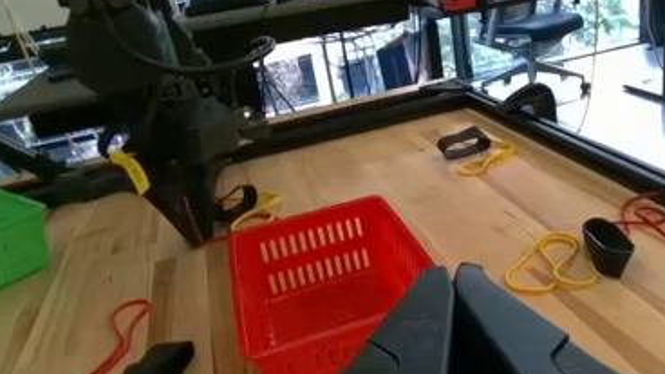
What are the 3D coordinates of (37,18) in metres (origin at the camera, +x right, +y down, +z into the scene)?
(-1.508, -0.865, 3.216)

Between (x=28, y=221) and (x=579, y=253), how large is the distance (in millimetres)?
467

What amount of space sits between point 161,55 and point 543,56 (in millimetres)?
3646

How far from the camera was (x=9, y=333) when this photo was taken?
1.548ft

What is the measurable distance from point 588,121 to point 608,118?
0.107 metres

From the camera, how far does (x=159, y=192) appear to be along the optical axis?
505mm

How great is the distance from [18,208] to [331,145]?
1.128ft

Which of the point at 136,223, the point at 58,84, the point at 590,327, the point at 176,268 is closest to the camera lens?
the point at 590,327

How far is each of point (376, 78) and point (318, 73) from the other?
1.128 ft

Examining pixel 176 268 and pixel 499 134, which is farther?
pixel 499 134

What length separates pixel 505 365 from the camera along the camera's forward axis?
0.217ft

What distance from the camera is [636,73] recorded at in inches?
140.18

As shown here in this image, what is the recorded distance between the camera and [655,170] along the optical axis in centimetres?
47.4

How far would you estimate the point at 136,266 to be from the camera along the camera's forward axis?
0.536 meters

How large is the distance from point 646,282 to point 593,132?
2846 mm

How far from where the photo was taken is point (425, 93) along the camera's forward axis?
84.7cm

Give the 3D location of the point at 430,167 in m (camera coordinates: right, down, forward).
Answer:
(0.107, -0.021, 0.622)

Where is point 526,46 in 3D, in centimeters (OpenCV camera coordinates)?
(121.8, -88.1, 356.1)

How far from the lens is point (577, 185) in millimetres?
513

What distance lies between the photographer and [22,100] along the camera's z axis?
1080 millimetres

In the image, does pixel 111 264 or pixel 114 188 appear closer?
pixel 111 264

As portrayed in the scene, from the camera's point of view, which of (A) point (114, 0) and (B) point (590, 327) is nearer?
(B) point (590, 327)

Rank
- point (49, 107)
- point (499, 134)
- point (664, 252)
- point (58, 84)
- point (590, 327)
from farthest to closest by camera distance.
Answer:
point (58, 84)
point (49, 107)
point (499, 134)
point (664, 252)
point (590, 327)
